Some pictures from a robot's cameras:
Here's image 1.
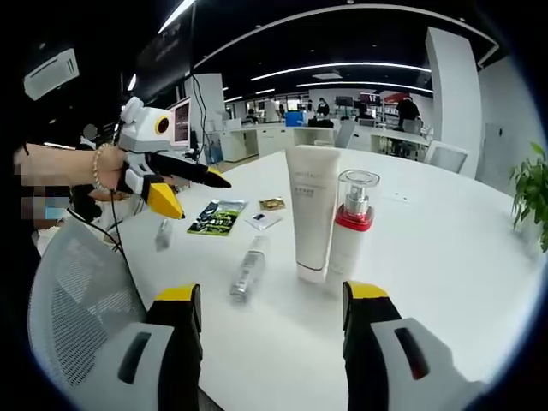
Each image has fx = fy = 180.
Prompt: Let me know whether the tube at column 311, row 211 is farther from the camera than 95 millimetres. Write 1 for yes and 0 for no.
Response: 1

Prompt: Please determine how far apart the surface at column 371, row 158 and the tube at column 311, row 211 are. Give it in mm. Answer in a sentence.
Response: Going straight from the surface at column 371, row 158 to the tube at column 311, row 211 covers 807 millimetres.

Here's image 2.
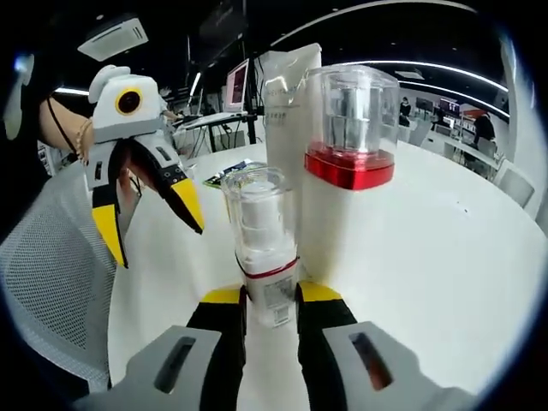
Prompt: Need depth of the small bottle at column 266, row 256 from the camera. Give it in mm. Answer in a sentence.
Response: Looking through the camera, the small bottle at column 266, row 256 is about 73 millimetres away.

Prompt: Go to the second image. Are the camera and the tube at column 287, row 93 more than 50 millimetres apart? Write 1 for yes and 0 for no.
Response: 1

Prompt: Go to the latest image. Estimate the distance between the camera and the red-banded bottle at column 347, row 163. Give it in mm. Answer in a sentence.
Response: The red-banded bottle at column 347, row 163 has a depth from the camera of 64 millimetres.

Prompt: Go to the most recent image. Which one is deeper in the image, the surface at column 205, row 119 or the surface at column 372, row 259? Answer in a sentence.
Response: Between the surface at column 372, row 259 and the surface at column 205, row 119, the object deeper in the scene is the surface at column 205, row 119.

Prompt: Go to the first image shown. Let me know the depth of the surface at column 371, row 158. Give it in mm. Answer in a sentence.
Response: The surface at column 371, row 158 is at a depth of 806 millimetres.

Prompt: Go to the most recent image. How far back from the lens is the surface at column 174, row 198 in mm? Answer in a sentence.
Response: The surface at column 174, row 198 is at a depth of 138 millimetres.

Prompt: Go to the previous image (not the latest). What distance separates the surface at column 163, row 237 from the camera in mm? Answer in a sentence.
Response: The depth of the surface at column 163, row 237 is 344 millimetres.

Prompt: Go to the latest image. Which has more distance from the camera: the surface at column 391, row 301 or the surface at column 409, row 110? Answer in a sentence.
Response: Between the surface at column 409, row 110 and the surface at column 391, row 301, the more distant from the lens is the surface at column 409, row 110.

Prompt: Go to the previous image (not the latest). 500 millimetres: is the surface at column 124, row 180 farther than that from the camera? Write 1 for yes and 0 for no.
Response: 0

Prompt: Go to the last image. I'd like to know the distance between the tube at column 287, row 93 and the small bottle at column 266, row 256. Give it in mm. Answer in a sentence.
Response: The estimated distance from the small bottle at column 266, row 256 to the tube at column 287, row 93 is 92 millimetres.

